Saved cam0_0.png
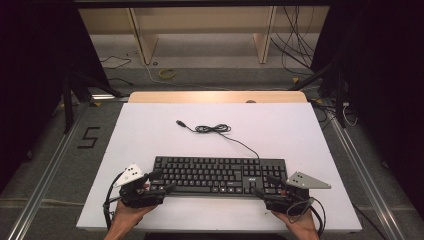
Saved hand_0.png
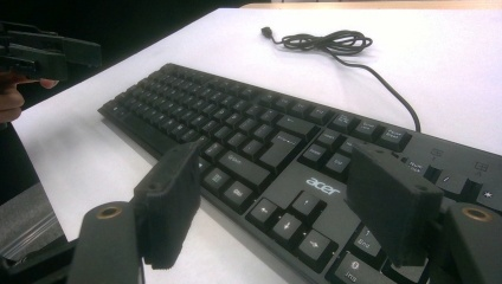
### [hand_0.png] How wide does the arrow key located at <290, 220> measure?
16 millimeters

